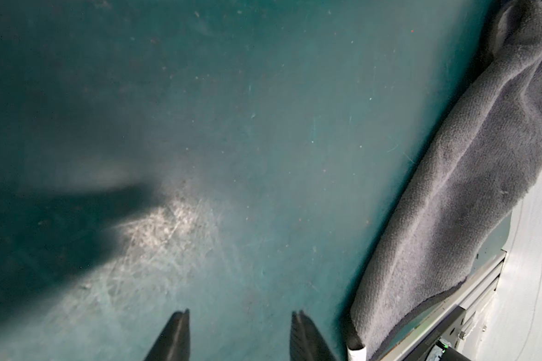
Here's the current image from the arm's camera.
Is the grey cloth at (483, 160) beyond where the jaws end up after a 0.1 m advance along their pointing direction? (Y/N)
Y
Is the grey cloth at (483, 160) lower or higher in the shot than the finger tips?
higher
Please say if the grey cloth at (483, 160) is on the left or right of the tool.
right
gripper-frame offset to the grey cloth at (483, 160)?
right: 0.205 m, down: 0.033 m, forward: 0.174 m
